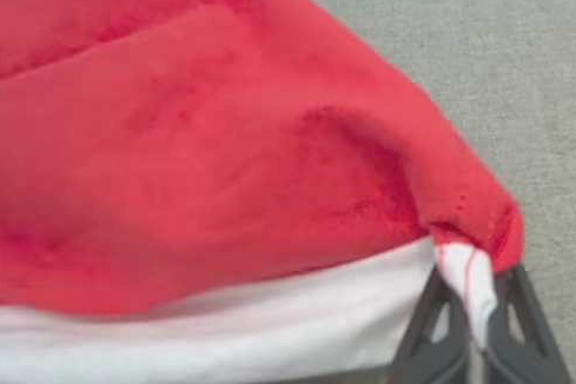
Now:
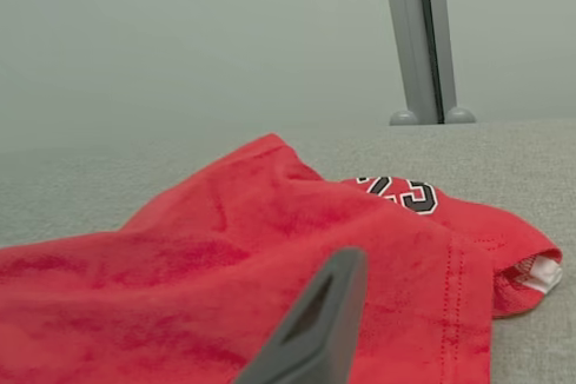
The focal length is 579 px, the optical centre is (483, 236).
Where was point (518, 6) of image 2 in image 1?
out of view
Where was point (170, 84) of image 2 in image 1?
out of view
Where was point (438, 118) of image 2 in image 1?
out of view
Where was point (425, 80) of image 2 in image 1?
out of view
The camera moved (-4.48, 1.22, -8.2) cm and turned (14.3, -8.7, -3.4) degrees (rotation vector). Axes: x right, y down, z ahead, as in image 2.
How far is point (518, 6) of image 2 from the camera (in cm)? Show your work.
Same point in image 1: out of view, so can't triangulate
Depth ~ 64.6 cm
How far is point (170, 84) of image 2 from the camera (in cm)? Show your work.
Same point in image 1: out of view, so can't triangulate
Depth ~ 73.0 cm
